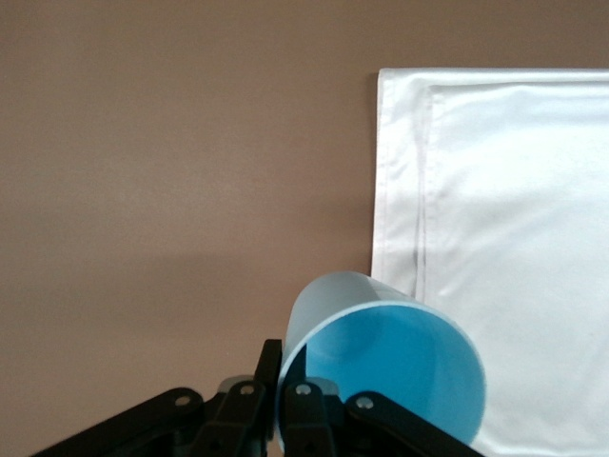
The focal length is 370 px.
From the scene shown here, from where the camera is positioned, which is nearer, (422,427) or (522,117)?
(422,427)

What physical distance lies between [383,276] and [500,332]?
0.411ft

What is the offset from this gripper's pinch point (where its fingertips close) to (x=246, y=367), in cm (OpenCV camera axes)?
(-4.8, 6.8, 19.2)

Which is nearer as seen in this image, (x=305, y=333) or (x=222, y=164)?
(x=305, y=333)

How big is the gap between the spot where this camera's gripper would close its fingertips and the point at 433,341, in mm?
75

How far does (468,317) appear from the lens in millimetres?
350

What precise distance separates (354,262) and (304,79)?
175 millimetres

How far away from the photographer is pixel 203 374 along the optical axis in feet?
1.172

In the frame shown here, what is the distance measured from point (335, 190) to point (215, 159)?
115 millimetres

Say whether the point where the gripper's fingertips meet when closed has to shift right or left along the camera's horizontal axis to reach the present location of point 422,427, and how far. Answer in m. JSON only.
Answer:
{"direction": "right", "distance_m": 0.041}

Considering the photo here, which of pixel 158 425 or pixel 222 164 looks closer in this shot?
pixel 158 425

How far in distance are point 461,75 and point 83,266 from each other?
393mm

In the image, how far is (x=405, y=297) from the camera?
14.6cm

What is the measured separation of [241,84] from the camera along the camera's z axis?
1.104ft

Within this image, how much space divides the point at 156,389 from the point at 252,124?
272mm

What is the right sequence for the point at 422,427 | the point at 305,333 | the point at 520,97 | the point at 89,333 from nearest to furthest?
the point at 422,427
the point at 305,333
the point at 520,97
the point at 89,333

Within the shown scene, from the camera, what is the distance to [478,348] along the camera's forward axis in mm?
352

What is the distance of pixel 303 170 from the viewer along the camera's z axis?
0.342 metres

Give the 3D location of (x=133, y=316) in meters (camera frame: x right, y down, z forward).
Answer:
(-0.167, 0.081, 0.353)

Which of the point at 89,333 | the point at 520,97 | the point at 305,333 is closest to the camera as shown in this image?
the point at 305,333

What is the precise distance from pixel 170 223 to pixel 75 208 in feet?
0.299

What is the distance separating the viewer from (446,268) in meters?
0.346

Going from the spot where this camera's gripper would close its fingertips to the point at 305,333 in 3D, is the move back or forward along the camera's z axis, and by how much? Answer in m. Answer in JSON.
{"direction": "back", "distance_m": 0.033}

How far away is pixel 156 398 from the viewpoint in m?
0.111

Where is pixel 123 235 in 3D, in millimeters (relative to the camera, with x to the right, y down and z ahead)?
(-174, 3, 347)

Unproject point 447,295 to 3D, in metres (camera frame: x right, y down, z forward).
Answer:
(0.133, 0.060, 0.348)

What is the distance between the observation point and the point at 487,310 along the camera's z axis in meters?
0.350
